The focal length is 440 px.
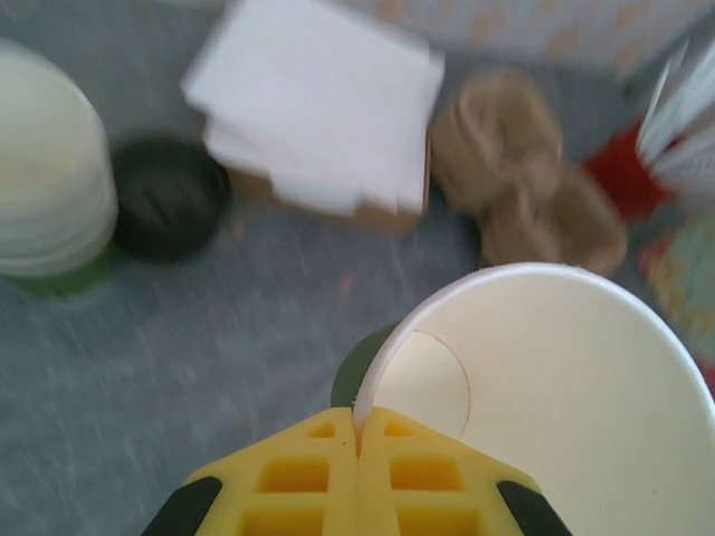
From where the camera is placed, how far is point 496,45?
0.634 meters

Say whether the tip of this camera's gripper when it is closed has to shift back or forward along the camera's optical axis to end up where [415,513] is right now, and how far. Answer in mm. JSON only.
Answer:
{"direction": "back", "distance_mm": 36}

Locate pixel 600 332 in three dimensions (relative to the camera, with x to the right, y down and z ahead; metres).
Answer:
(0.063, 0.016, 0.111)

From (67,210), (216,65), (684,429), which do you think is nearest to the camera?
(684,429)

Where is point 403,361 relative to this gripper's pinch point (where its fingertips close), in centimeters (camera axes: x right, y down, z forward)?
(1.6, -0.5, 5.0)

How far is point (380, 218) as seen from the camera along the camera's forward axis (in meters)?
0.424

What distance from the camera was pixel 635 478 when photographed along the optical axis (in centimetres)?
11.1

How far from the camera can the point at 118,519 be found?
295 mm

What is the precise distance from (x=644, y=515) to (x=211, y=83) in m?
0.389

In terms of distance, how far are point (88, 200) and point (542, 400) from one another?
221mm

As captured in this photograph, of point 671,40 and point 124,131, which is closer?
point 124,131

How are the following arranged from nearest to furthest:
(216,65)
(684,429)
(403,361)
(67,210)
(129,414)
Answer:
(684,429), (403,361), (67,210), (129,414), (216,65)

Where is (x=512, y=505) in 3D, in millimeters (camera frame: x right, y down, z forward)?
(21, 31, 57)

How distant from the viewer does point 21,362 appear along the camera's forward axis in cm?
30.8

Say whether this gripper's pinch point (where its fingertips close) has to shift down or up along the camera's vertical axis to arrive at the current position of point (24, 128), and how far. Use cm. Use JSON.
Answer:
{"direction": "up", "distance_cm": 10.0}

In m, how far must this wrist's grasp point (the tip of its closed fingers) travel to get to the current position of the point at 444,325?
0.054

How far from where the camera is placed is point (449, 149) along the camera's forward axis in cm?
41.9

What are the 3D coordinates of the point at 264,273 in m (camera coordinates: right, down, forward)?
(-0.079, 0.004, 0.394)

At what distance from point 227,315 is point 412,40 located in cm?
45.0

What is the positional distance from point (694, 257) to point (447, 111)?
356 mm

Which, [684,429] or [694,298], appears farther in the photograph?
[694,298]

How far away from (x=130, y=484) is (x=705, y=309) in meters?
0.623

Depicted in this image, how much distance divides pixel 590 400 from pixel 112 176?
325 mm

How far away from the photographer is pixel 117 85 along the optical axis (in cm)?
41.2

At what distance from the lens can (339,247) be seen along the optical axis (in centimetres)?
43.1

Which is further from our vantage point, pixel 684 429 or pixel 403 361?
pixel 403 361

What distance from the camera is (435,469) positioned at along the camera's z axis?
71mm
